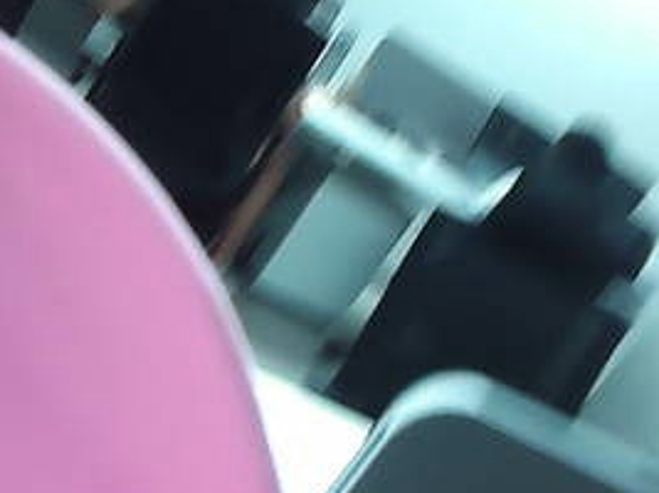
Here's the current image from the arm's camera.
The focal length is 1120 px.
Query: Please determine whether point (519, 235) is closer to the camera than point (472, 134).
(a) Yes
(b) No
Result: (a) Yes
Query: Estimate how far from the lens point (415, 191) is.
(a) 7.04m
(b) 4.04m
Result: (b) 4.04m
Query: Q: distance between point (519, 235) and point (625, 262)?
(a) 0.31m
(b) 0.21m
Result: (b) 0.21m
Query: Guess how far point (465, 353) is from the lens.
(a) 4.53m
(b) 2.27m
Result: (b) 2.27m
